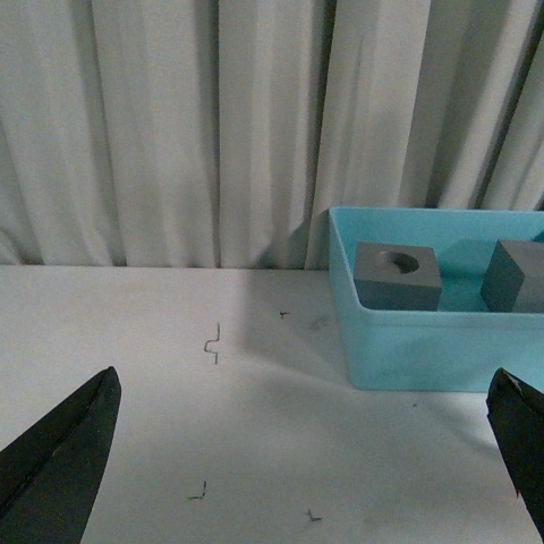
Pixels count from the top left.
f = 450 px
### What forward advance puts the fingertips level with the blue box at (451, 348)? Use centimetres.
25.1 centimetres

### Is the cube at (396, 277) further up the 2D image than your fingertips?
Yes

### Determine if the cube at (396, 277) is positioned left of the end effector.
No

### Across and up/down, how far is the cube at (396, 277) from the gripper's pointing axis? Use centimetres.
14.0 centimetres to the right, then 16.4 centimetres down

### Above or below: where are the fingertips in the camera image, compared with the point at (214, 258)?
Below

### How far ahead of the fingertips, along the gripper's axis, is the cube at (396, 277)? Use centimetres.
33.0 centimetres

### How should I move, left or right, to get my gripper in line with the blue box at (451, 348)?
Right

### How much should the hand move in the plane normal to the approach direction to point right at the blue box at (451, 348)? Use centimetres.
17.5 centimetres to the right, then 19.5 centimetres down

